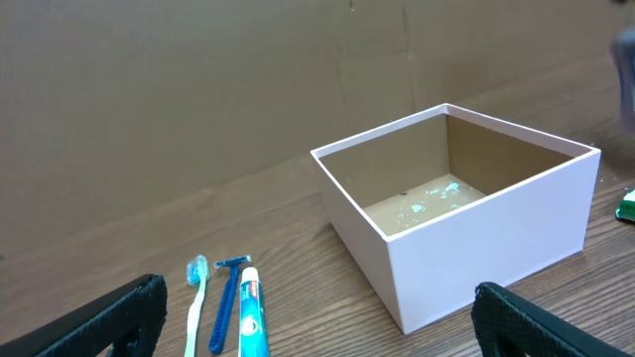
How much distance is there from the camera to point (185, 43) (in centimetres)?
50.3

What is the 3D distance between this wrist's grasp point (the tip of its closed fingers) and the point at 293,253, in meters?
0.296

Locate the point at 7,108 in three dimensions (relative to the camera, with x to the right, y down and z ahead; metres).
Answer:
(-0.469, -0.107, 0.480)

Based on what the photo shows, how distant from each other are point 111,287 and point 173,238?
9.8cm

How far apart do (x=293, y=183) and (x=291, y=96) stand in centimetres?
16.3

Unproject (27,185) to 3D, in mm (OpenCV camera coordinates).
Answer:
(-487, 11, 532)

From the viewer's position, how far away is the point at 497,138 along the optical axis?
33.9 centimetres

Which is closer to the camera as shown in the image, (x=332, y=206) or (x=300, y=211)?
(x=332, y=206)

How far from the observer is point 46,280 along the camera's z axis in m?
0.471

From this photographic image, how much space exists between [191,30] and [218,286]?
1.269 ft

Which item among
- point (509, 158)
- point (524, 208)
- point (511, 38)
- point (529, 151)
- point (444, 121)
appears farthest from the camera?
point (511, 38)

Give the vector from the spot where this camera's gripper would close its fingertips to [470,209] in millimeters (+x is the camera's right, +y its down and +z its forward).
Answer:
(106, -13, 129)

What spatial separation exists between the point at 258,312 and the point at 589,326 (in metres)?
0.262

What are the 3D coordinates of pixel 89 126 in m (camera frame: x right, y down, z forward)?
(-0.373, -0.086, 0.518)

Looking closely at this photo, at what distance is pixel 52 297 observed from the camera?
43.0cm

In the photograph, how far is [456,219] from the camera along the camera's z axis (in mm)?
223

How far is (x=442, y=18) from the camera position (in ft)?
1.959

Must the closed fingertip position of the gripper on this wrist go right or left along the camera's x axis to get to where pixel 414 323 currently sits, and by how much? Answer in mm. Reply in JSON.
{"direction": "right", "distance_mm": 77}

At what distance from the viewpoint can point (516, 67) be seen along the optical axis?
685mm

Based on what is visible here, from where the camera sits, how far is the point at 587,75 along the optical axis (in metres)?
0.618

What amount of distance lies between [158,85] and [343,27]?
32.5 cm

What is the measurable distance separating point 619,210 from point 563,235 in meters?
0.091

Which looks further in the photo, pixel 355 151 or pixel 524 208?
pixel 355 151

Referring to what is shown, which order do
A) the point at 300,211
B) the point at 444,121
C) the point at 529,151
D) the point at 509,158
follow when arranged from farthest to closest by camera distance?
the point at 300,211, the point at 444,121, the point at 509,158, the point at 529,151

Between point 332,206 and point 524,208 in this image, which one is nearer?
point 524,208

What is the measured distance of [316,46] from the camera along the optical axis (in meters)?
0.558

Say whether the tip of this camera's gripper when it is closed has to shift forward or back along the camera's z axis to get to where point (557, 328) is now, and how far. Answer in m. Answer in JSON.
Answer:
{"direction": "back", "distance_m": 0.030}
